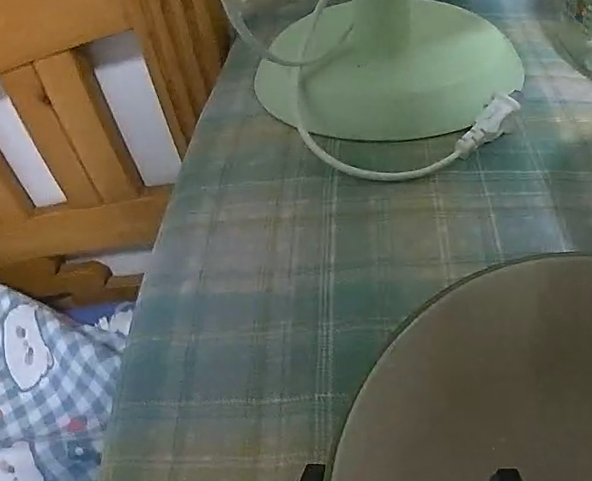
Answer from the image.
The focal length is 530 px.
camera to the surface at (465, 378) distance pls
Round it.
The camera is 12 cm from the surface at (465, 378).

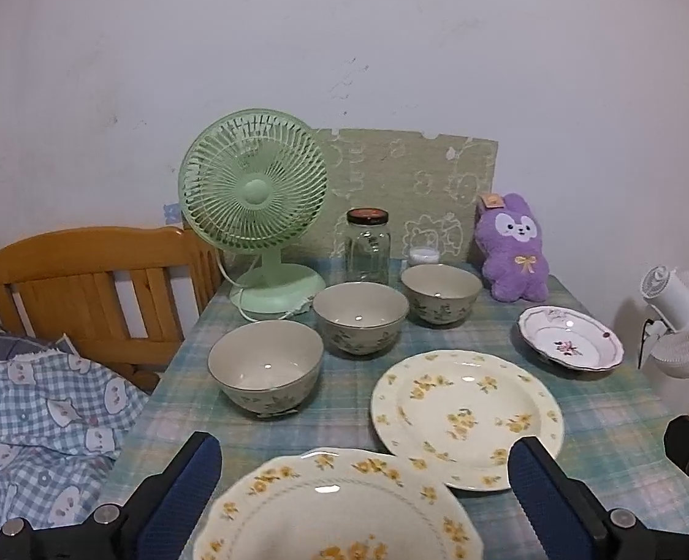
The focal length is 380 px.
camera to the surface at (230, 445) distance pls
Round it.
The camera is 35 cm from the surface at (230, 445).

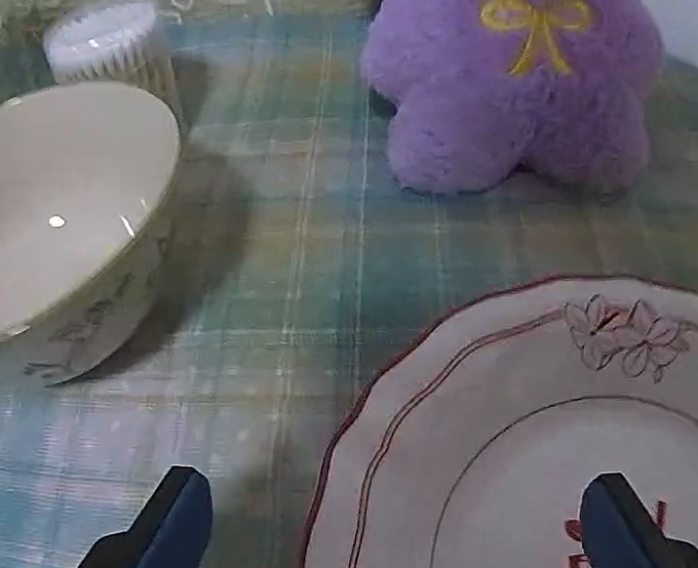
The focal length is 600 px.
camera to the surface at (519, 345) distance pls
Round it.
The camera is 17 cm from the surface at (519, 345).

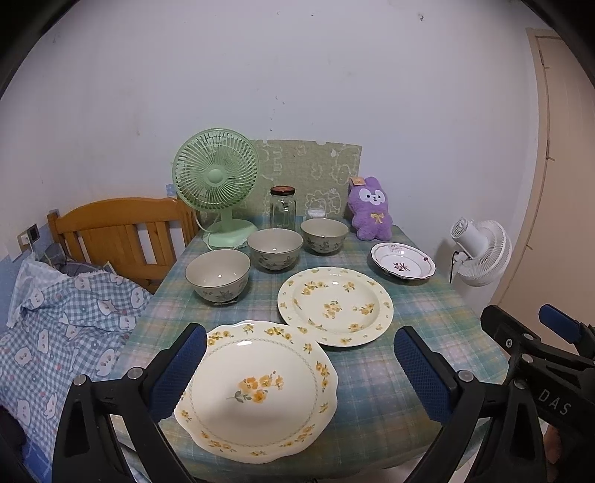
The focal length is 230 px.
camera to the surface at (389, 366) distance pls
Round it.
The camera is 31 cm from the surface at (389, 366).

